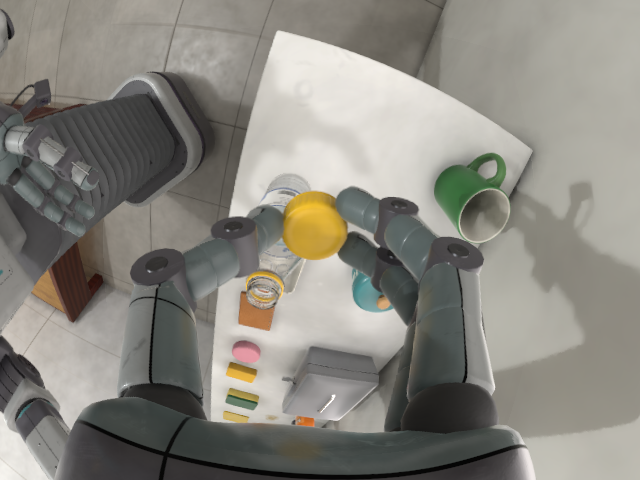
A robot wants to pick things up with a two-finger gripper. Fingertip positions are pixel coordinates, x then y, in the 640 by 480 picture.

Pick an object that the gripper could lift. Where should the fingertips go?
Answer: [[228, 343], [265, 353]]

